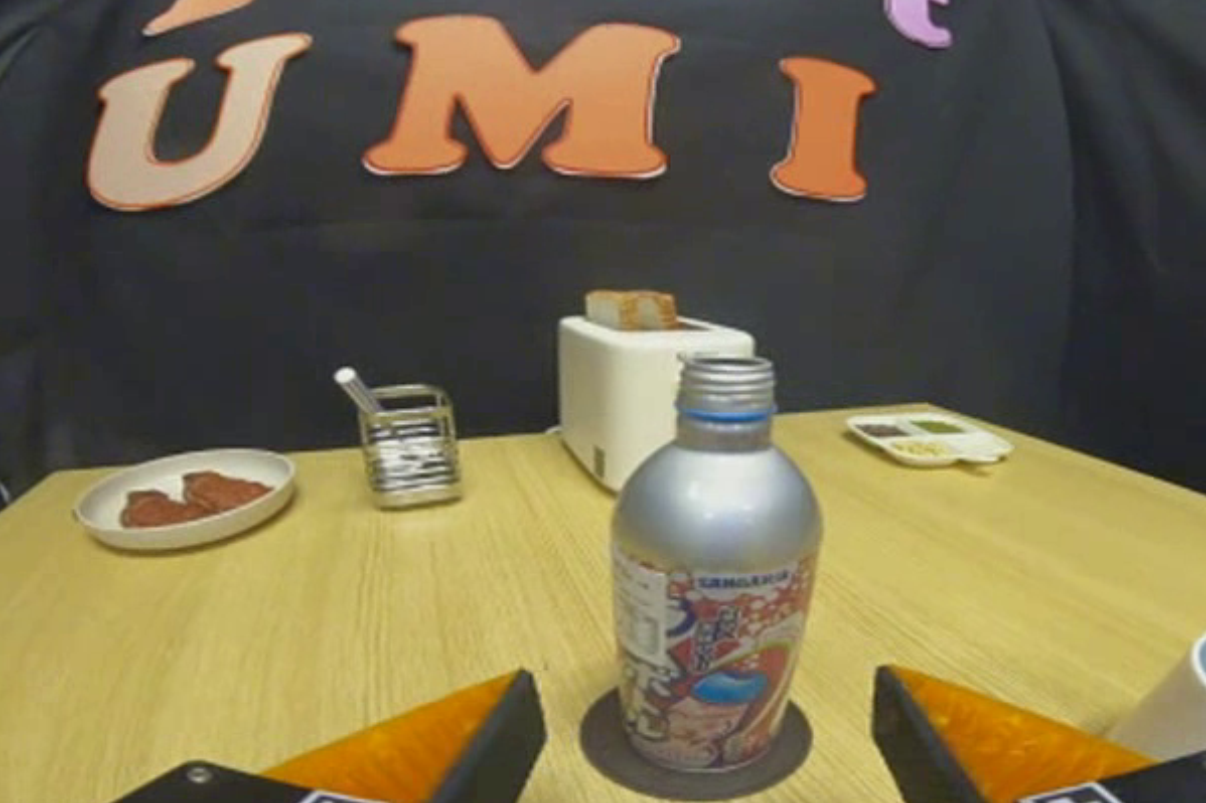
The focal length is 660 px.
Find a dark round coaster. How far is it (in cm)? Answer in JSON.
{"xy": [693, 787], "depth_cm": 20.0}
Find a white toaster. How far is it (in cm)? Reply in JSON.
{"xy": [633, 387], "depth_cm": 43.7}
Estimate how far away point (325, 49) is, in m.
0.452
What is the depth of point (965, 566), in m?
0.360
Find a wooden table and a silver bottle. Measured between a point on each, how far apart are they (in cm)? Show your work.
Wooden table: at (186, 671), depth ≈ 22.5 cm
Silver bottle: at (715, 572), depth ≈ 17.3 cm
Offset in the image plane ≈ 25.0 cm
Depth offset = 22.5 - 17.3 = 5.2 cm
Straight-line distance = √(offset in the image plane² + depth offset²) = √(25.0² + 5.2²) = 25.5 cm
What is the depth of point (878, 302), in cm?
73.0
